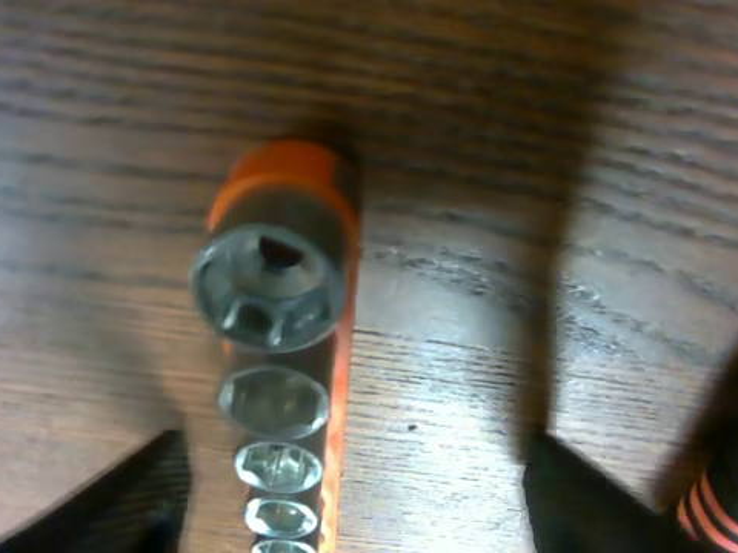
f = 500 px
Can you tell how far the spot at (661,498) is from the camera?
10.7cm.

Can you tell how far the spot at (405,523) is from the camera?
11.4cm.

Can you tell how far the spot at (521,529) is from the camera?
11.5cm.

Can you tell how far the spot at (715,257) is from the camera?
7.3cm.

Can you tell how far the spot at (437,274) is from the camera?
7.5cm.

Can you tell how far the spot at (468,473) is from the camera?
10.3cm.

